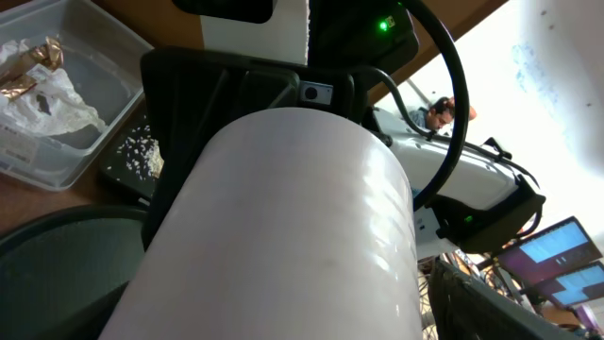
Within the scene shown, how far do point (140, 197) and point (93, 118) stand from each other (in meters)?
0.17

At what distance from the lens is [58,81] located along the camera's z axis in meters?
0.49

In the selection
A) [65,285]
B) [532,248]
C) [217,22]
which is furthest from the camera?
[532,248]

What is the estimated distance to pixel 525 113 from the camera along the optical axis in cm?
291.0

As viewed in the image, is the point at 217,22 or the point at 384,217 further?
the point at 217,22

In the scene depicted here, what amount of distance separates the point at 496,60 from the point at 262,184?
3202 millimetres

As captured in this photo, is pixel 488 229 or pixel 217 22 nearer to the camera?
pixel 217 22

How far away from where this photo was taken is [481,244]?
372mm

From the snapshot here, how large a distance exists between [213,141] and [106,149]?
1.697ft

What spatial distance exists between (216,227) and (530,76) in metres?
3.43

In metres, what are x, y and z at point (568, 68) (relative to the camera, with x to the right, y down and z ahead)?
(2.281, -0.876, 2.603)

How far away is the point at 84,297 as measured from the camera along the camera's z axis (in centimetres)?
38.9

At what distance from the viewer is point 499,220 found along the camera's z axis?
1.113 ft

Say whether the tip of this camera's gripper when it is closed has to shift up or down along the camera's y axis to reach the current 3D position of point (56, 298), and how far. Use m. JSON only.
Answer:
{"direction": "down", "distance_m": 0.122}

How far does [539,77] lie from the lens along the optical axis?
2684 millimetres

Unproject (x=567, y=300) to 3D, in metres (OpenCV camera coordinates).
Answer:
(1.572, 0.772, 1.801)

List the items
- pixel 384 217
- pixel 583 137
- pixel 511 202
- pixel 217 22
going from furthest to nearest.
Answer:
pixel 583 137, pixel 511 202, pixel 217 22, pixel 384 217

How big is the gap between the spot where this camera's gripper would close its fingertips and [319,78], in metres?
0.09

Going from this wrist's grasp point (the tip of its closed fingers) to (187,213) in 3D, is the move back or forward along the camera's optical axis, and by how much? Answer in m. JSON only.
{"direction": "back", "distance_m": 0.023}

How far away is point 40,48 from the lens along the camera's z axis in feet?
1.59

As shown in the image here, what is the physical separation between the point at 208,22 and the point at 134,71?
0.60 m

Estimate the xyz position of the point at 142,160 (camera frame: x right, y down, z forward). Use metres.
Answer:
(-0.295, -0.019, 0.563)

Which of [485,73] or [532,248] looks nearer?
[532,248]

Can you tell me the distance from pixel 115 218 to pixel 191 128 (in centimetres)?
44.5

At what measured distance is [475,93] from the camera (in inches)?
111.57

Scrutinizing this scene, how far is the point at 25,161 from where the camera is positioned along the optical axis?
0.40m

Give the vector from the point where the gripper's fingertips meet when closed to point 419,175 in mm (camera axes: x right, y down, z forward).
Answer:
(114, -29, 202)
